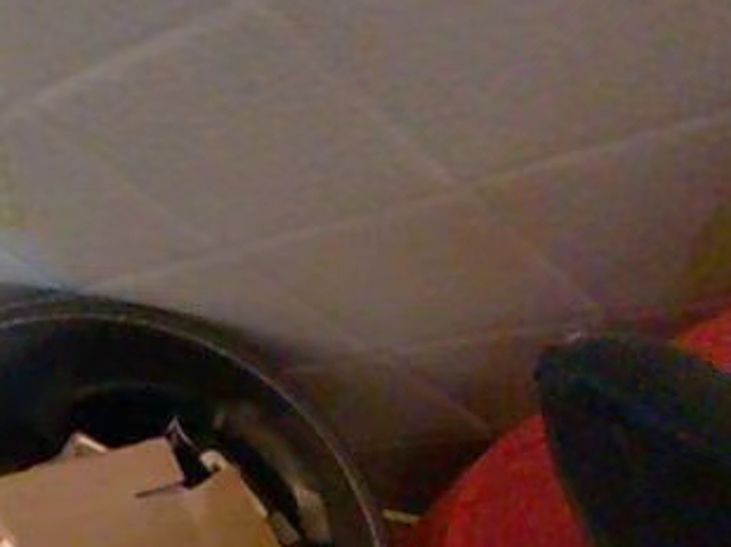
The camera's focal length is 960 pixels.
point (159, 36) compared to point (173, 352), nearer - Point (159, 36).
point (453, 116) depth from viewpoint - 27.3 cm.
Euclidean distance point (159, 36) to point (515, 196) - 12.1 cm.
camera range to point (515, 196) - 30.8 cm.
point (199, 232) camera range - 36.7 cm.
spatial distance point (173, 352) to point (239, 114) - 19.1 cm.
